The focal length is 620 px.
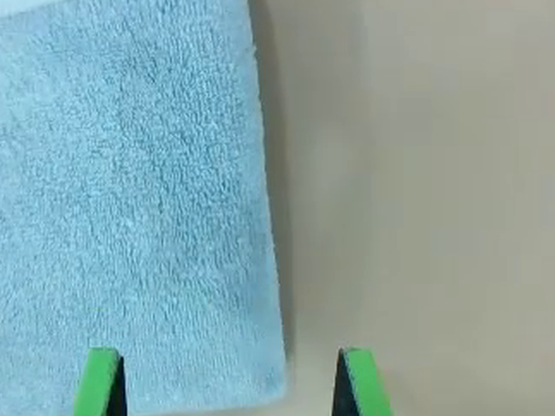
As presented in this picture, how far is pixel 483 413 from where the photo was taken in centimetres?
22.3

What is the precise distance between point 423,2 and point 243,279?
106 millimetres

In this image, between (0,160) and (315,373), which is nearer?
(0,160)

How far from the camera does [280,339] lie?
0.684ft

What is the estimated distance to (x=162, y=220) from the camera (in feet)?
0.66

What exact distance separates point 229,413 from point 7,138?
133 mm

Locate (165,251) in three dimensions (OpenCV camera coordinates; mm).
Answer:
(-37, 15, 203)

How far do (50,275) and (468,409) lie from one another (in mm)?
163

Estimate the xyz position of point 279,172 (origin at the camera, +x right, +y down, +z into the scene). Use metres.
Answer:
(0.001, -0.012, 0.205)

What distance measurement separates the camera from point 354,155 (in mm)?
200

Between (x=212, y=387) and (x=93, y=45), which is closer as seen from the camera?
(x=93, y=45)

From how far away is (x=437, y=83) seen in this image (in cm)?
19.1

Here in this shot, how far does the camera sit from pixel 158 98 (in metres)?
0.19

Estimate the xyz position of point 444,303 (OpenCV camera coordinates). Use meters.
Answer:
(0.059, 0.033, 0.212)

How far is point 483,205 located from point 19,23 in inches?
6.53

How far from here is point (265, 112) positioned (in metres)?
0.20

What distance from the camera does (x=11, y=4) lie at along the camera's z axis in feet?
0.62

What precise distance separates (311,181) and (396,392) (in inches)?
3.41

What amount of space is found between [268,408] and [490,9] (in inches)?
6.42

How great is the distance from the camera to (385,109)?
195mm
